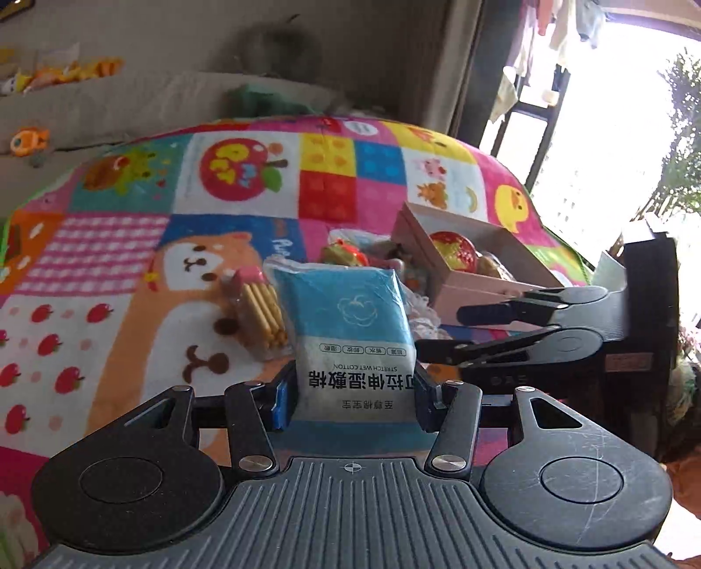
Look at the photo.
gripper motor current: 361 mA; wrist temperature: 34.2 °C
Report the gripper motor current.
361 mA

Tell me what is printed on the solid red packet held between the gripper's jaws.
The packet is blue and white rather than red, and it has dark Chinese characters printed on it.

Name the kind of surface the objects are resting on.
They are on a brightly colored mat with cartoon animal and fruit patterns.

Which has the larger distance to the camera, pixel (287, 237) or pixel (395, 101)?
pixel (395, 101)

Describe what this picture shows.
A black gripper holds a blue and white plastic packet over a colorful patterned mat, with an open box of items and a second black gripper-like device behind it.

